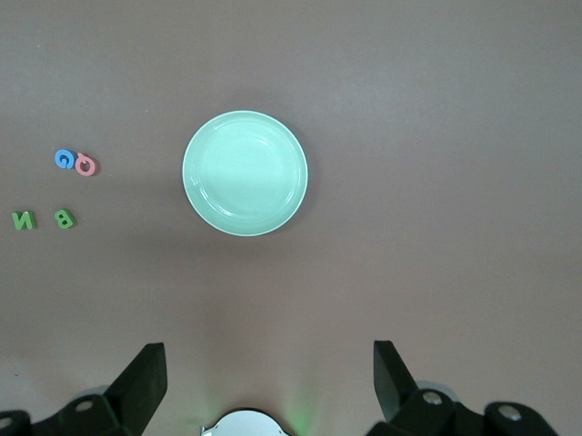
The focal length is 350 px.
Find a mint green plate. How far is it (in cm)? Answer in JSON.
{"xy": [245, 163], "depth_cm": 57.2}
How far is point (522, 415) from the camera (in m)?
0.092
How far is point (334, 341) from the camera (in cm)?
64.5
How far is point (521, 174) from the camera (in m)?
0.568
